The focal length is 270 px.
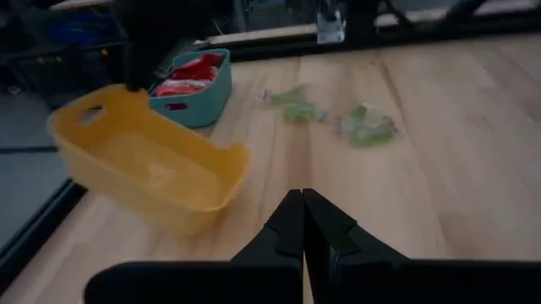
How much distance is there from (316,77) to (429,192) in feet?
0.896

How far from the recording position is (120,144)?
0.271 meters

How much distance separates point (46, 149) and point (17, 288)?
7.385 ft

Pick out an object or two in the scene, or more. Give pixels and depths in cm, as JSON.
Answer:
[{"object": "teal bin", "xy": [200, 96], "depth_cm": 36.9}]

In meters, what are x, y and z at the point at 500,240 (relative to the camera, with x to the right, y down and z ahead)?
(0.180, 0.068, 0.213)

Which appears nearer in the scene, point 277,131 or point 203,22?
point 203,22

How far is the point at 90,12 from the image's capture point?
2.586 metres

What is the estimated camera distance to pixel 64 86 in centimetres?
231.3

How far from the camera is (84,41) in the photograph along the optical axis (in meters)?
2.179

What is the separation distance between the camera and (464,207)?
239 mm

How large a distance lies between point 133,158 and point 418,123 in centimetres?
32.4

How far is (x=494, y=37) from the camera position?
469mm

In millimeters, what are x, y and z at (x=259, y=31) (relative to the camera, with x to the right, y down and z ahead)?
(-31, -304, 674)

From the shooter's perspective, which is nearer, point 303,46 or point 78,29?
point 303,46

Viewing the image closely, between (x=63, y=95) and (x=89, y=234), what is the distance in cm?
272.2

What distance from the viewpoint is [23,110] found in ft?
8.559

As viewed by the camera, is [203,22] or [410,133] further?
[410,133]

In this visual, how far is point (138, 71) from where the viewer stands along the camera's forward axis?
0.831ft
